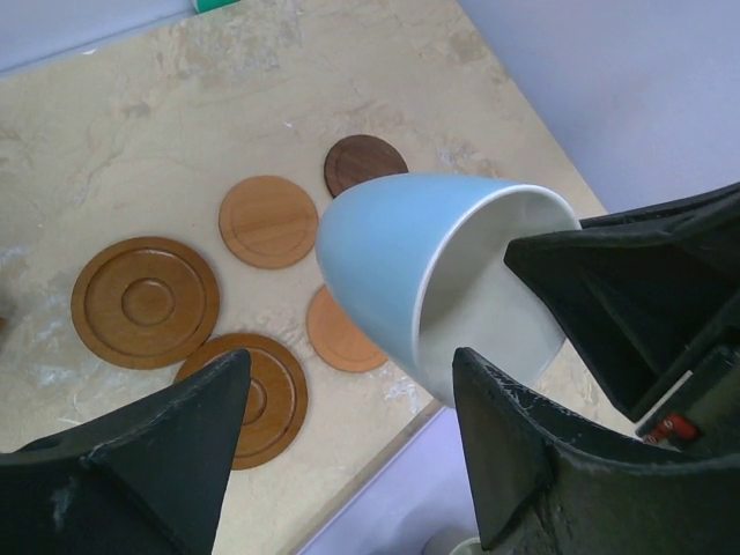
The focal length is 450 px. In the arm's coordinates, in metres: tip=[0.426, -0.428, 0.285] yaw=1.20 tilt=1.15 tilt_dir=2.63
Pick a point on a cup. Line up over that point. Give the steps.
Cup: at (428, 278)
Spot straight below the gripper: (274, 394)
Gap right in the image ≈ 0.017 m
Gap up in the image ≈ 0.020 m
Image right, in the arm's axes = (cos(yaw), sin(yaw)) = (cos(1.20), sin(1.20)) = (0.362, 0.932)
Image up, in the arm's axes = (-sin(yaw), cos(yaw)) = (-0.932, 0.362)
Move = gap right * image right + gap up * image up = 0.017 * (0.362, 0.932) + 0.020 * (-0.932, 0.362) = (-0.012, 0.023) m
New position = tip + move = (0.426, -0.428) + (-0.012, 0.023) = (0.414, -0.405) m
Distance to move = sqrt((-0.012)^2 + 0.023^2) = 0.026 m
Lined up already (within 0.02 m)? 0.026 >= 0.02, so no
